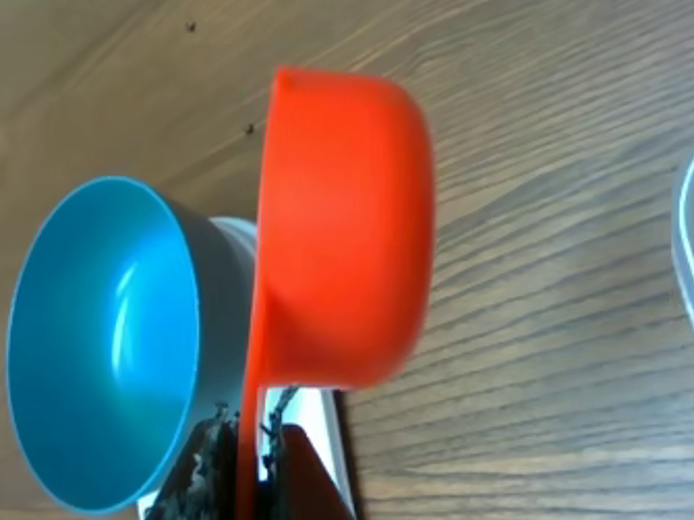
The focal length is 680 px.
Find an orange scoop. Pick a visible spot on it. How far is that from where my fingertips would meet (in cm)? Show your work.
Where the fingertips would meet: pixel (267, 457), depth ≈ 9.5 cm
Orange scoop: pixel (344, 243), depth ≈ 8.8 cm
Ahead = object depth − fingertip depth = 8.8 − 9.5 = -0.7 cm
Right of the fingertips ≈ 1.0 cm
Down from the fingertips ≈ -3.0 cm
Distance = √(ahead² + right² + down²) = √((-0.7)² + 1.0² + (-3.0)²) = 3.2 cm
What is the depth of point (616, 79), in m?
0.292
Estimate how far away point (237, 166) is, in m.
0.442
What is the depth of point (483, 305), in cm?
31.3
